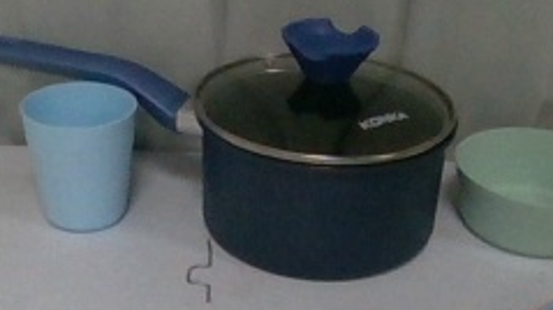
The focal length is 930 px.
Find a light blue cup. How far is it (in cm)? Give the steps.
Location: (77, 123)
Endpoints: (78, 82), (78, 230)
Apparent size = 230 - 82 = 148 px
True size ~ 10.3 cm
Depth = focal length * true size / apparent size = 930 * 10.3 / 148 = 64.7 cm
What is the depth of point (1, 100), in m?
0.704
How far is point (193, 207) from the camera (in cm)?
66.0
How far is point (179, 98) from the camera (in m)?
0.638
